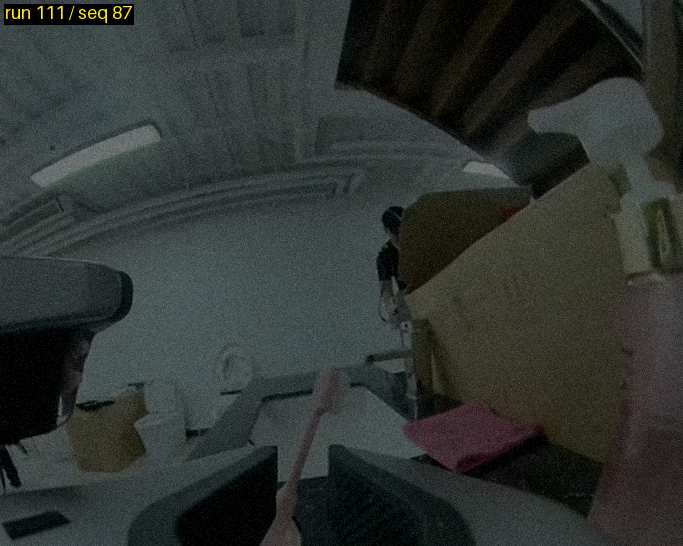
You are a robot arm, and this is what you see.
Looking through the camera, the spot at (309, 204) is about 2.84 m away.
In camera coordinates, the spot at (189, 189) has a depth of 2.14 m.
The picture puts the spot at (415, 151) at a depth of 2.53 m.
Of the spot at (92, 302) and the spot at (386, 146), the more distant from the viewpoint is the spot at (386, 146).
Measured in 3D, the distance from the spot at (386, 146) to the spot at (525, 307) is 2.42 m.
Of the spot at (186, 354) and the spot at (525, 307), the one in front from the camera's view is the spot at (525, 307).
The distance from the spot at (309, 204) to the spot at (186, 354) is 2.16 m.
